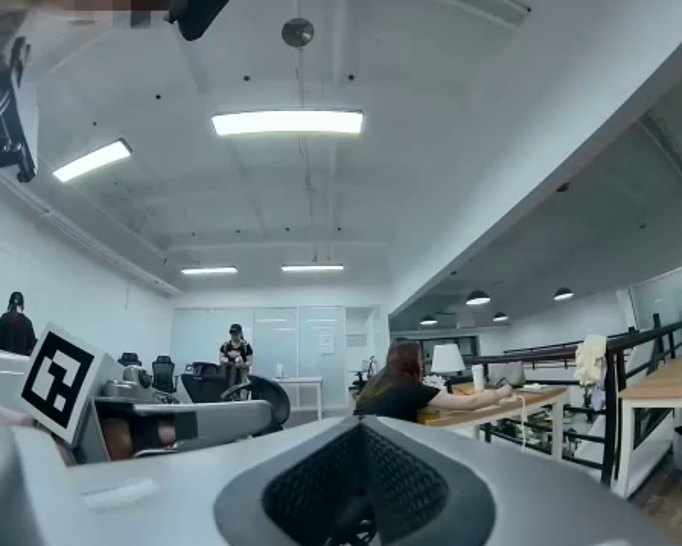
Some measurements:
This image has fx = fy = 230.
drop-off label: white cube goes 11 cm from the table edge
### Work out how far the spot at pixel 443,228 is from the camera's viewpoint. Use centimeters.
279 centimeters

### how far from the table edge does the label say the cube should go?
11 cm

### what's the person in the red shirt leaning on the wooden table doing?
Their shirt is black, not red; they're reaching across the table.

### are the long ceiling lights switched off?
No, they're on.

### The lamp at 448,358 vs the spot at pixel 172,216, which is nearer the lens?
the lamp at 448,358

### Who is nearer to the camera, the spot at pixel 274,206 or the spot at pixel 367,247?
the spot at pixel 274,206

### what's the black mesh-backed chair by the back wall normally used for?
It's for sitting on, usually while working at a desk.

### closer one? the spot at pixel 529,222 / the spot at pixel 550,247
the spot at pixel 529,222

